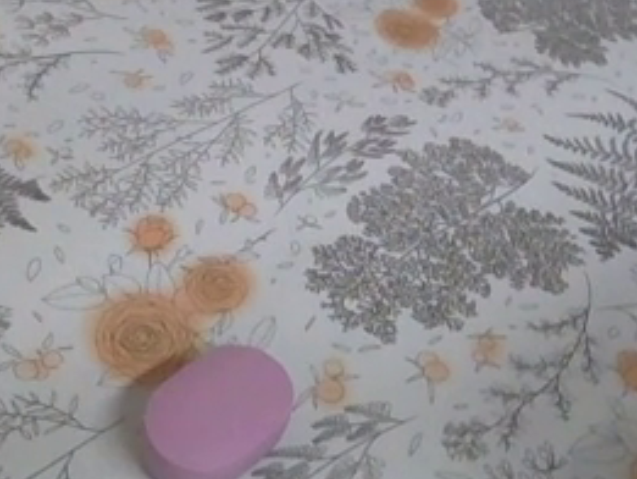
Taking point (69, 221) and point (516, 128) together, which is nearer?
point (69, 221)

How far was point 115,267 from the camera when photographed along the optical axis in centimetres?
41.1

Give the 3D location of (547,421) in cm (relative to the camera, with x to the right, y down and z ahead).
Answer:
(9.3, 7.3, 40.4)

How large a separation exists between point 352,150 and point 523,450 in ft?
0.577

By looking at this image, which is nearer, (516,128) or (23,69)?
(23,69)

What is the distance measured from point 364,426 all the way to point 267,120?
180mm

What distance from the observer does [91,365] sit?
14.79 inches

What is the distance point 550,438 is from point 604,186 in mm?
168

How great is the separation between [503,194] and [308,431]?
181 mm

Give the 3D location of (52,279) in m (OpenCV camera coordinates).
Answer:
(-0.112, 0.017, 0.399)

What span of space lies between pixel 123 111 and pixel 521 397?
235 millimetres

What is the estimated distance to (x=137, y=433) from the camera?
36.1cm

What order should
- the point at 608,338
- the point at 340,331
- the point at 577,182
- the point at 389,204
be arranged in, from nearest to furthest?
the point at 340,331 → the point at 608,338 → the point at 389,204 → the point at 577,182

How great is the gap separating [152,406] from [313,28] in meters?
0.293

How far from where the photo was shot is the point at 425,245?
0.459m

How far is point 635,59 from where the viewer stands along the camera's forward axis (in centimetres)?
60.9

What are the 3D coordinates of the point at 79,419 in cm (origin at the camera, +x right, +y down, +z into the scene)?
(-9.0, 6.7, 35.9)

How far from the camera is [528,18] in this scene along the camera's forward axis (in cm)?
61.7

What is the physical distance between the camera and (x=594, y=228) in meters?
0.490

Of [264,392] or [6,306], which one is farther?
[6,306]

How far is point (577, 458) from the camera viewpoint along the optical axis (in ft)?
1.297

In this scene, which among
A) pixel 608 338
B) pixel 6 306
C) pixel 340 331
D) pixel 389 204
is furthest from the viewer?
pixel 389 204

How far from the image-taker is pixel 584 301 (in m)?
0.456
